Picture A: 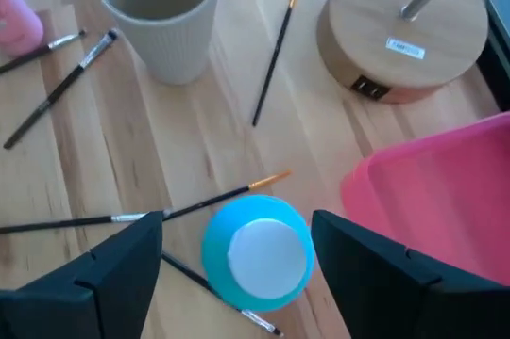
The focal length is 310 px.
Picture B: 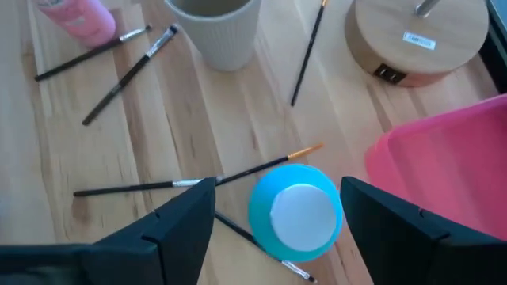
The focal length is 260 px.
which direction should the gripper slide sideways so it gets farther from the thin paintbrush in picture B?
right
